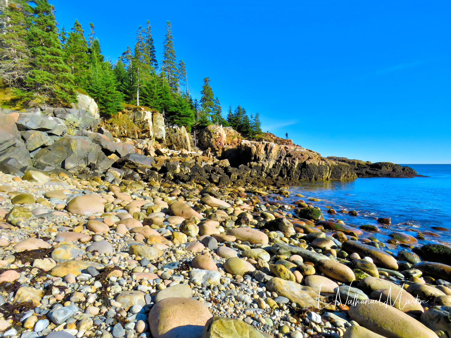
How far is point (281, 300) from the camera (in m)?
2.719
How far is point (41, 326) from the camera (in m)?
1.880
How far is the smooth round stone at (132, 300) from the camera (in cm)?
238.1
